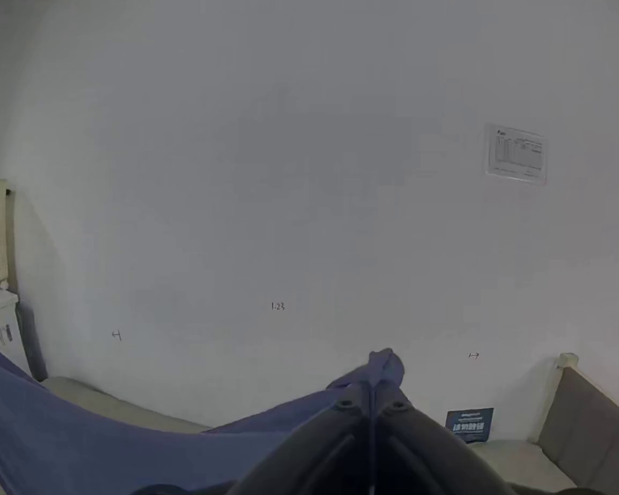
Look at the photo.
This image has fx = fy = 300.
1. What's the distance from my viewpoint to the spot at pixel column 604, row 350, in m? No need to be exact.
0.71m
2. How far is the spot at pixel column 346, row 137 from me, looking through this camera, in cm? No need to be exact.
79cm
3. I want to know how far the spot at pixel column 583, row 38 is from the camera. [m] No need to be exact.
0.60m
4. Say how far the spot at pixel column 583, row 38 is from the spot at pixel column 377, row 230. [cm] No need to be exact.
107cm
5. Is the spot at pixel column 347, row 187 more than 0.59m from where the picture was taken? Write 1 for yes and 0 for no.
1
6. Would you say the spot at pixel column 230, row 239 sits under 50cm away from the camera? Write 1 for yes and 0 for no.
0
